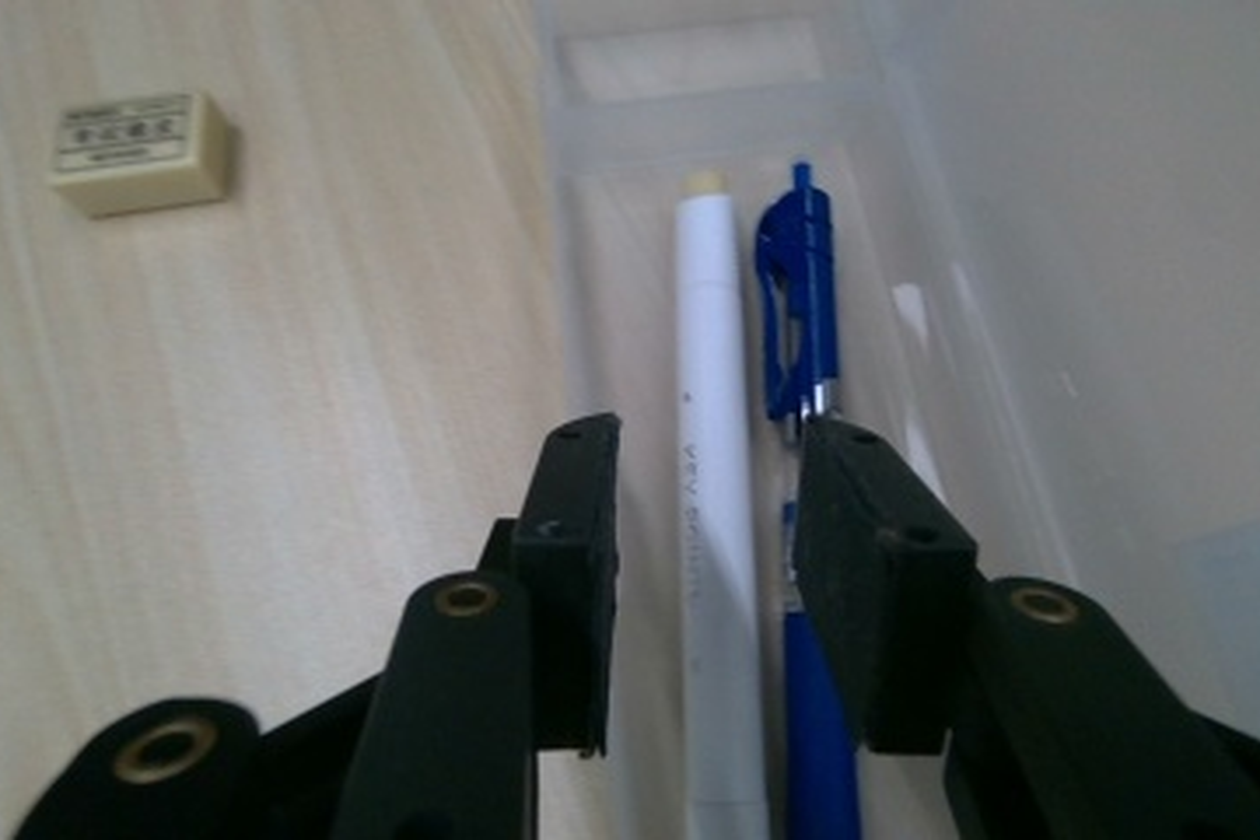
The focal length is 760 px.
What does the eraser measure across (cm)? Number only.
2.4
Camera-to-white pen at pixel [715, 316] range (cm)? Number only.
14.6
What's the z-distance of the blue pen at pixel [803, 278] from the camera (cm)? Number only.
15.0
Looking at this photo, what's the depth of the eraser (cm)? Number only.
16.2
